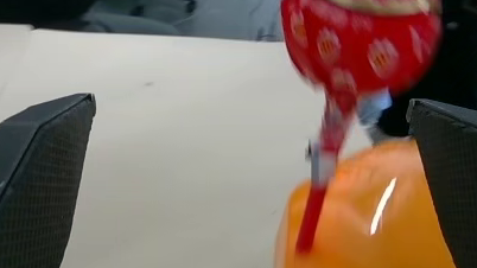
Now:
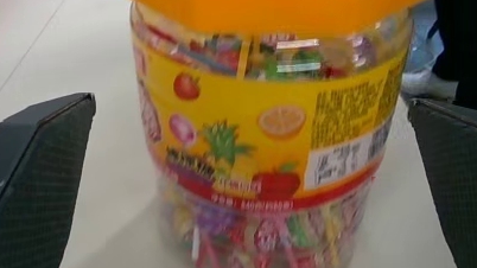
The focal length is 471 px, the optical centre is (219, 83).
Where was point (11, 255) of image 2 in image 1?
on the gripper
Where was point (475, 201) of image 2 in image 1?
on the gripper
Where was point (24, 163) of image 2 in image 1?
on the gripper
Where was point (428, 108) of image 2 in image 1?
on the gripper
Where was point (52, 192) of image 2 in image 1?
on the gripper
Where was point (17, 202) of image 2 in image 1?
on the gripper
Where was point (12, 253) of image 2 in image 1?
on the gripper
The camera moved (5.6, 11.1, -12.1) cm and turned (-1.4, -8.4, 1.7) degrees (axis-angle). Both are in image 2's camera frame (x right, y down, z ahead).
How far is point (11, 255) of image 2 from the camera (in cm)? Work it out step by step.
In image 1: it moves with the camera, so can't triangulate
Estimated depth ~ 6.3 cm
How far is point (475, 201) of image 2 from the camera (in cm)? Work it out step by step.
In image 1: it moves with the camera, so can't triangulate
Estimated depth ~ 7.7 cm
